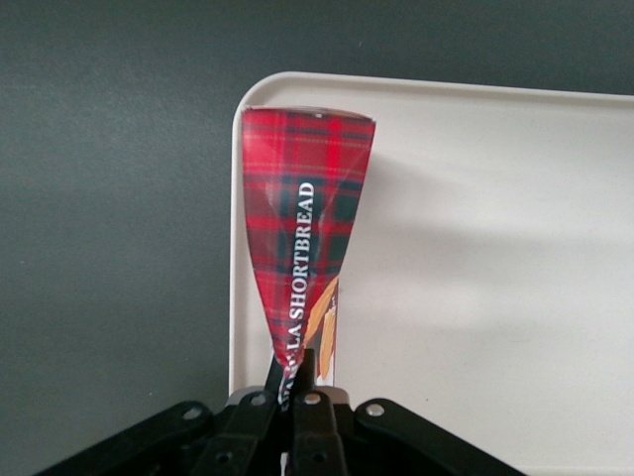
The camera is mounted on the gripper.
how far away is the red tartan cookie box @ (303, 238) from the camera in this shot
I need it in inches.
Answer:
4.5
how far away is the spot at (189, 151) from the camera in this shot
I need it in inches.
Answer:
9.2
how far away is the spot at (208, 224) from the camera in this shot
I need it in inches.
Answer:
9.5
